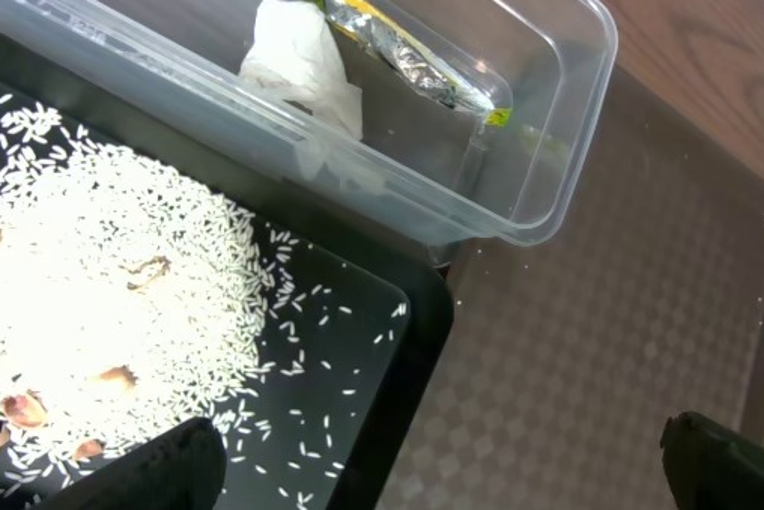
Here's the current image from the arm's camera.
[INFO] remaining end effector advance to the white tissue: 19.9 centimetres.
[INFO] L/R of the white tissue w.r.t. gripper: Left.
[INFO] fingertips to the black tray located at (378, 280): 19.4 centimetres.
